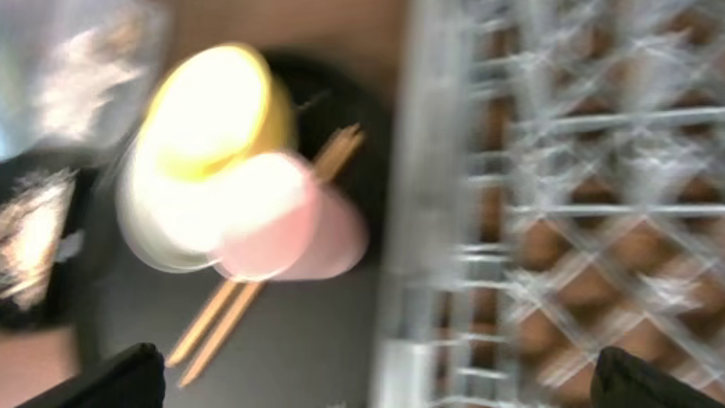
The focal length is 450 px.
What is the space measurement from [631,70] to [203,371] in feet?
1.232

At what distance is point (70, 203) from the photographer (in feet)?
1.583

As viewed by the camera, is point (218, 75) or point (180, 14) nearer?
point (218, 75)

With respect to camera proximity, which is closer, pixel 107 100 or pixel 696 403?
pixel 696 403

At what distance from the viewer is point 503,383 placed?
26.0 centimetres

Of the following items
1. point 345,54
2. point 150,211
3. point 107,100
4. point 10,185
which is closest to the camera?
point 345,54

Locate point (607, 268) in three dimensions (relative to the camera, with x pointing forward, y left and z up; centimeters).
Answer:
(25.3, -14.1, -3.7)

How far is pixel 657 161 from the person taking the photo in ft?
0.805

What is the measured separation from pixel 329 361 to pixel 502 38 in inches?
10.10

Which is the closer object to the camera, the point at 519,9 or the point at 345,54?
the point at 519,9

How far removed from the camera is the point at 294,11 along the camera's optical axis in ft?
1.399

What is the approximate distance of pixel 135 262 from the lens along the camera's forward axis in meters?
0.431

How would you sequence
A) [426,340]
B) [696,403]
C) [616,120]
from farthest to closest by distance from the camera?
[616,120], [426,340], [696,403]

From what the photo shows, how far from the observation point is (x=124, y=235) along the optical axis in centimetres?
44.8

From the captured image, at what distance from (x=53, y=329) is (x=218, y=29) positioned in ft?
1.134

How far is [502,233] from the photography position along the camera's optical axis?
282 millimetres

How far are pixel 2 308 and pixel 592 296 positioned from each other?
1.860ft

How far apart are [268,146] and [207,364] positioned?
182mm

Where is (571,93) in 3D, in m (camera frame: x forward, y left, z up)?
(0.277, -0.131, 0.069)

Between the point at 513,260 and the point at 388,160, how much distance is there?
0.116 meters

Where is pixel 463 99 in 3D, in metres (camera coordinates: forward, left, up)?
(0.287, -0.065, 0.067)

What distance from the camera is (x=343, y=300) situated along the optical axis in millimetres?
325

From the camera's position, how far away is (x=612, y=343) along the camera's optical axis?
24.4cm
